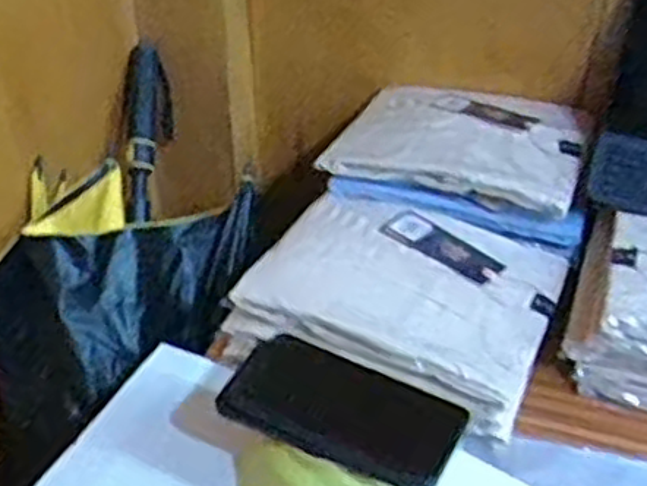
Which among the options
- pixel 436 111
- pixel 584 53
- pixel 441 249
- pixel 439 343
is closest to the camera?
pixel 439 343

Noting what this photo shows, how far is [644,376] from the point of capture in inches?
30.27

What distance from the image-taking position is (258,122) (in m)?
1.178

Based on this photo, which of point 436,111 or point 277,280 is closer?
point 277,280

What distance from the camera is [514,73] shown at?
4.026 feet

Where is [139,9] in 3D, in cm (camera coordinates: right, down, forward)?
(-21.3, -27.1, 106.4)

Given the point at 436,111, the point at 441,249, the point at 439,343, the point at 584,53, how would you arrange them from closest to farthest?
the point at 439,343, the point at 441,249, the point at 436,111, the point at 584,53

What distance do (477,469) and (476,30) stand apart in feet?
2.028

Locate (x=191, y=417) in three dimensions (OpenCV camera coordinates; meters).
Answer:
(-0.110, 0.146, 0.765)

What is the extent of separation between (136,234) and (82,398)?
0.173 metres

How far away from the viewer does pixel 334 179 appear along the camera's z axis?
3.067 feet

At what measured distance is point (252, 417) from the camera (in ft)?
2.214

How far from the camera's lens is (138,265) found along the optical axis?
0.953m

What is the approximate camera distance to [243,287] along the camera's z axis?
801 mm

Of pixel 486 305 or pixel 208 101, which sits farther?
pixel 208 101

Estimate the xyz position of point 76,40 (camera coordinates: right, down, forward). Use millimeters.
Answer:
(-278, -229, 1039)

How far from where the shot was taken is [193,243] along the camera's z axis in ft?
3.243

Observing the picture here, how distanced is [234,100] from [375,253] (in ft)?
1.258

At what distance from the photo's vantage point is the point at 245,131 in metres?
1.161

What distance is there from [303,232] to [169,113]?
36.4cm

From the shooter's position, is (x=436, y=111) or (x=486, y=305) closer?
(x=486, y=305)

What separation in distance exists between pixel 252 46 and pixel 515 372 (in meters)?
0.557

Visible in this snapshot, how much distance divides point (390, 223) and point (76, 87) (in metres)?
0.413
